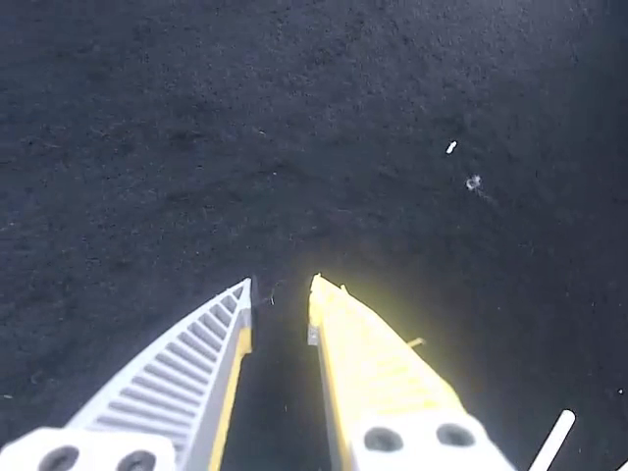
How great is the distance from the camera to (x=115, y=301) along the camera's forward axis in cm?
16.0

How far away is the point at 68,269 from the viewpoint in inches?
6.22

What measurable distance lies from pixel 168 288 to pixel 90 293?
0.026 meters

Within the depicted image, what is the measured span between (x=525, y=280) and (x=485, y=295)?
0.026 m

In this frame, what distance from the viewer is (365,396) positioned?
0.291 feet

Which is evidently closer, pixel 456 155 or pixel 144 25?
pixel 144 25

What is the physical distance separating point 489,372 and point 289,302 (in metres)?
0.096

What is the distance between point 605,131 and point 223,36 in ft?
0.719

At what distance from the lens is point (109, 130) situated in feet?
0.571

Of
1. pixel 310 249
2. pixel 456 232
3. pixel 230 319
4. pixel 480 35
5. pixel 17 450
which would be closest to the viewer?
pixel 17 450

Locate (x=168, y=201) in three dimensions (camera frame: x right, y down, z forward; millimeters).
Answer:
(-52, -11, 174)

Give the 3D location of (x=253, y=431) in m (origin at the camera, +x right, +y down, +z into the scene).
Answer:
(-0.018, 0.074, 0.164)

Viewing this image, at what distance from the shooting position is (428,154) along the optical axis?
21.5 centimetres

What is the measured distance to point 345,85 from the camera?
0.687 feet

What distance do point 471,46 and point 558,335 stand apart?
15.3cm

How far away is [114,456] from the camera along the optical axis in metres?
0.068

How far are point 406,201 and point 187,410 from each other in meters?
0.147

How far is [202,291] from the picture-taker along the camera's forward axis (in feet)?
0.555

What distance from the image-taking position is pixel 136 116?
0.586ft

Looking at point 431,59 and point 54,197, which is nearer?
point 54,197

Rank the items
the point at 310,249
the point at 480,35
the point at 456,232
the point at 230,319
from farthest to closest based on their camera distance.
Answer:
1. the point at 480,35
2. the point at 456,232
3. the point at 310,249
4. the point at 230,319

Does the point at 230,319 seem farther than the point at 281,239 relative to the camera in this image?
No

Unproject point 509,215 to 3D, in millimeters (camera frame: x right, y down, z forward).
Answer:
(103, -7, 221)
